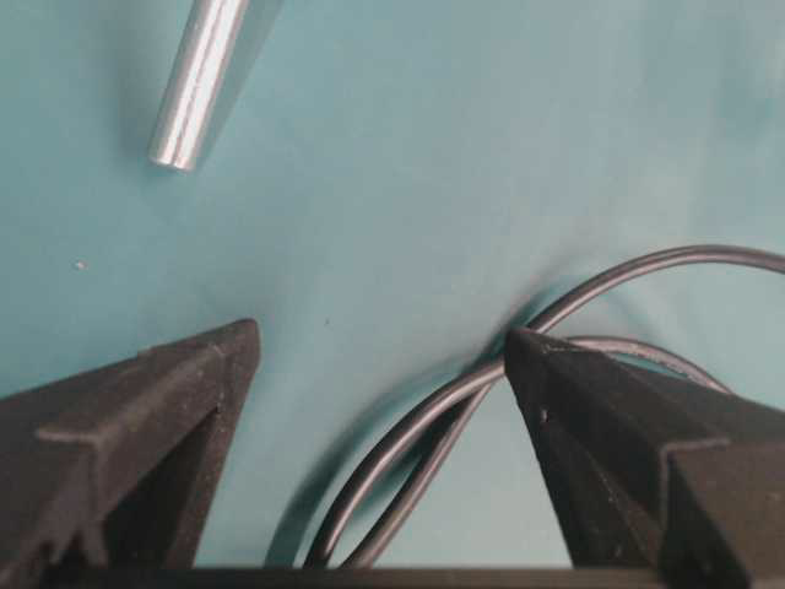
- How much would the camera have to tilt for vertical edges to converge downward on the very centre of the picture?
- 30°
